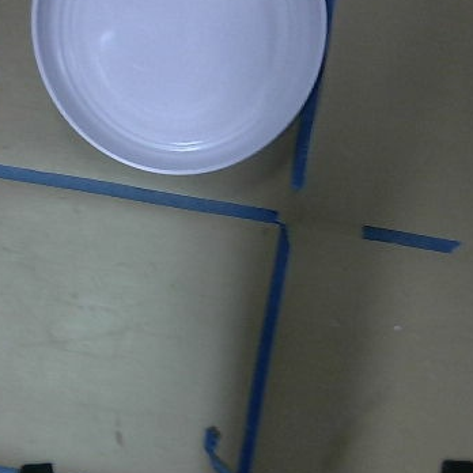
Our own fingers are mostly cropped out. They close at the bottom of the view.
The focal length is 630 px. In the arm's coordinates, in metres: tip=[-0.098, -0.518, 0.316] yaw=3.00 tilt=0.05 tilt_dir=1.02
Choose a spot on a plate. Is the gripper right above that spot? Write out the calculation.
Plate: pixel (178, 23)
Where the gripper would land: (227, 253)
Offset right in the image ≈ -0.034 m
Offset up in the image ≈ 0.167 m
Image right, in the arm's axes = (cos(yaw), sin(yaw)) = (cos(3.00), sin(3.00)) = (-0.990, 0.141)
Image up, in the arm's axes = (-sin(yaw), cos(yaw)) = (-0.141, -0.990)
Move = offset right × image right + offset up × image up = -0.034 × (-0.990, 0.141) + 0.167 × (-0.141, -0.990) = (0.010, -0.170) m
Target = tip + move = (-0.098, -0.518) + (0.010, -0.170) = (-0.088, -0.688) m
Length of the move = √(0.010² + (-0.170)²) = 0.170 m
Lined up (within 0.02 m)? 0.170 ≥ 0.02, so no
